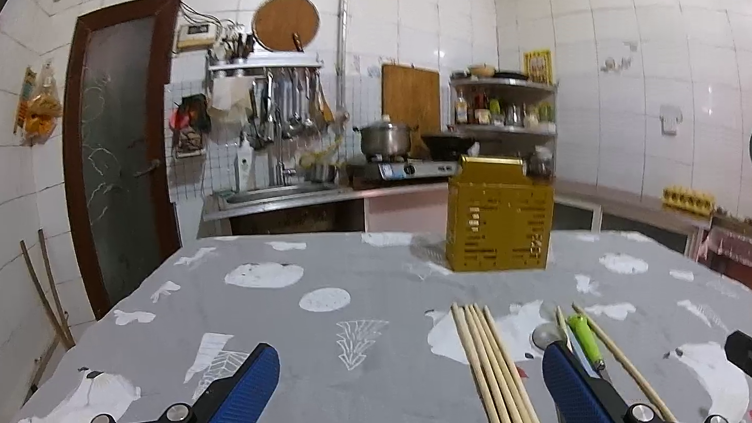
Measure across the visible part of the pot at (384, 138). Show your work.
Real span ≈ 24.2 cm
Edge pixels: (361, 137), (411, 143)
Span in pixels = √((411 − 361)² + (143 − 137)²) = 50 px
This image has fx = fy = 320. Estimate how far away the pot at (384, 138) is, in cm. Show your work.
Depth = focal length × real span / span in pixels = 320 × 24.2 / 50 = 154.9 cm
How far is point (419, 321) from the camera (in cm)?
33.6
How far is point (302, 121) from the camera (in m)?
1.46
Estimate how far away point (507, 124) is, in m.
1.94
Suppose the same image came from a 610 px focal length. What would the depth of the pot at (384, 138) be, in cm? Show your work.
Depth = focal length × real span / span in pixels = 610 × 24.2 / 50 = 295.2 cm
